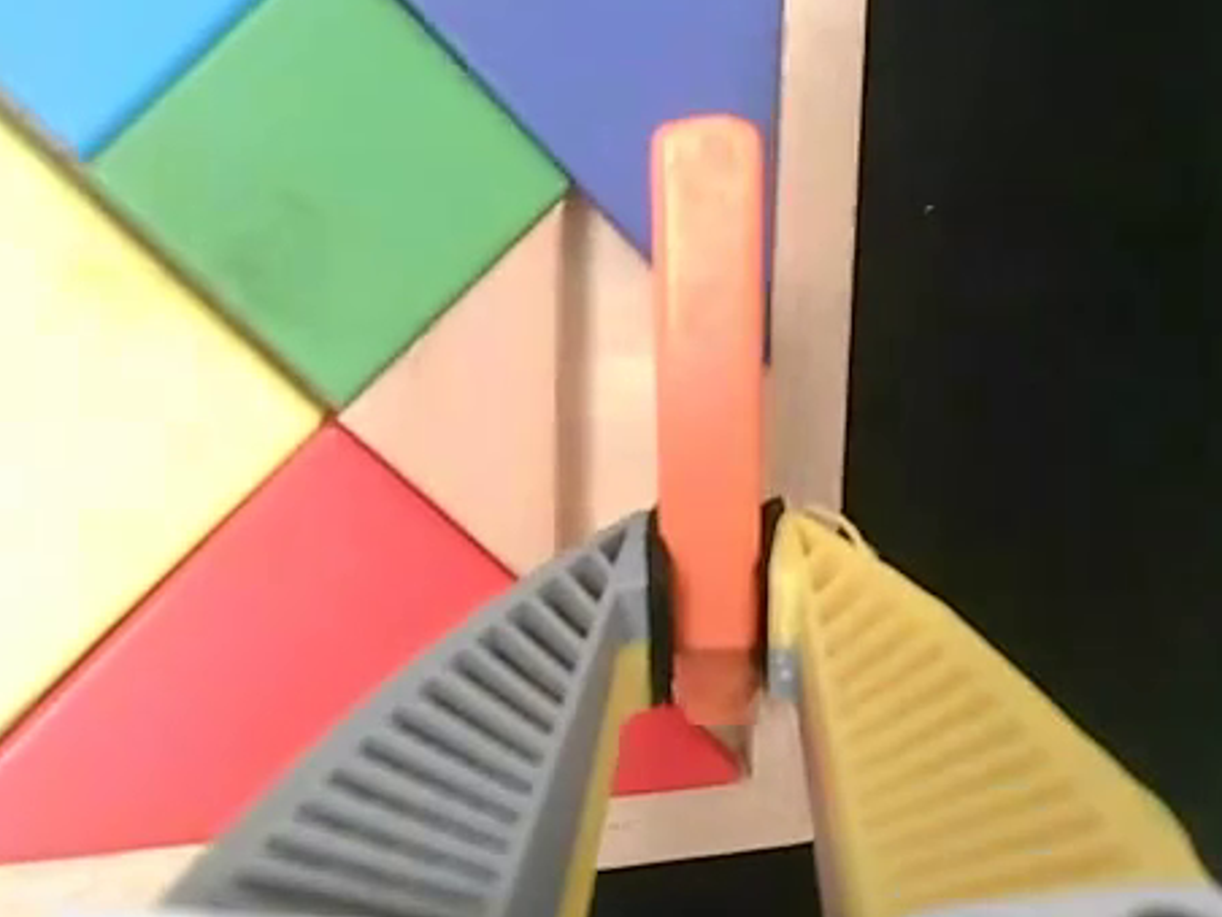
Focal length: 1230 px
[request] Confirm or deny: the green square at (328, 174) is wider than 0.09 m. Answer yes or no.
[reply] no
